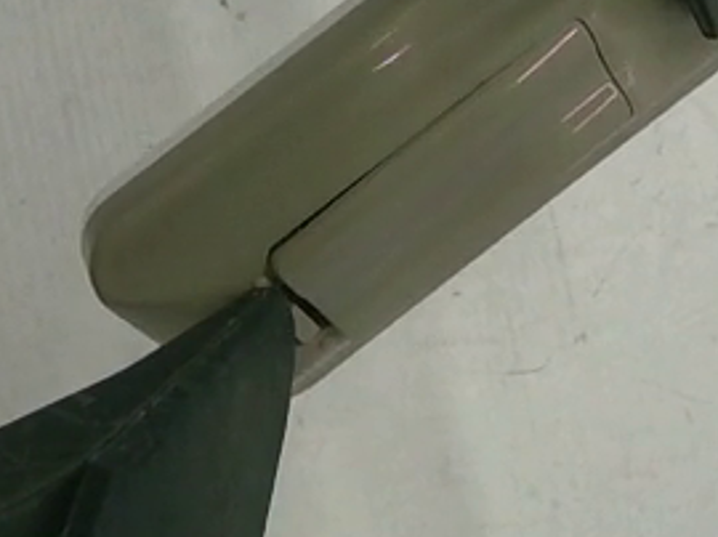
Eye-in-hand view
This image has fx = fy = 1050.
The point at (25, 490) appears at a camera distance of 85mm.
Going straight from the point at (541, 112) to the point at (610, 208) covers 231mm.
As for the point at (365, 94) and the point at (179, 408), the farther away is the point at (365, 94).
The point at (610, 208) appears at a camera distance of 370mm.
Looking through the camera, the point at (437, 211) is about 150mm away.
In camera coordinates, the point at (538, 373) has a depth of 351mm.
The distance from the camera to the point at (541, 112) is 148mm.
